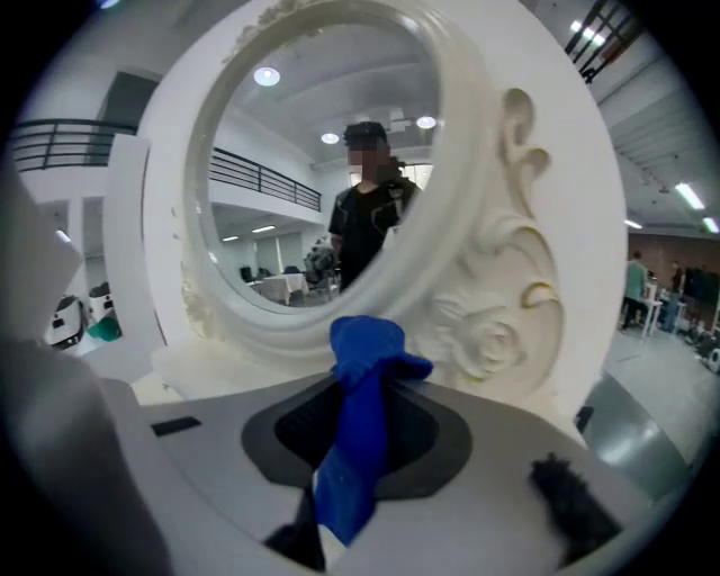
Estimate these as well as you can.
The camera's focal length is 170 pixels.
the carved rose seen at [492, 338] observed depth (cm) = 12.0
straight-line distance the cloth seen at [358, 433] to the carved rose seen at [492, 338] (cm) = 12.5
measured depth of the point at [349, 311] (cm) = 15.7
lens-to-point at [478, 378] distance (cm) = 13.2
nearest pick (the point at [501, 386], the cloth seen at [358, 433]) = cloth seen at [358, 433]
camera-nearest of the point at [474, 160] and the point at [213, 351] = point at [474, 160]
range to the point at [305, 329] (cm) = 17.7
